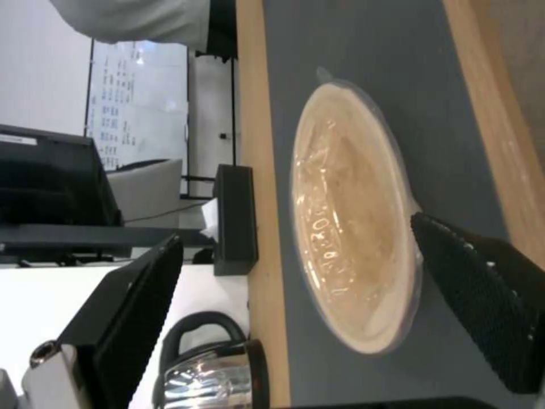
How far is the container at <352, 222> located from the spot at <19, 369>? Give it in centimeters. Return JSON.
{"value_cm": 75.7}
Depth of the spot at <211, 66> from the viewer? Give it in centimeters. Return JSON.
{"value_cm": 371.9}
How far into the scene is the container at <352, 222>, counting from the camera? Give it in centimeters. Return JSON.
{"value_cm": 28.2}
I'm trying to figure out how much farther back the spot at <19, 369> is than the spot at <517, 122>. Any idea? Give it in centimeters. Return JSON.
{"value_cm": 41.7}
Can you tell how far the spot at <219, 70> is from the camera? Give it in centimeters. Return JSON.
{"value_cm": 376.9}
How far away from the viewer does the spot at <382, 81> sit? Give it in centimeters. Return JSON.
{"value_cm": 29.9}
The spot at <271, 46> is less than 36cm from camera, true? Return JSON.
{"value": false}
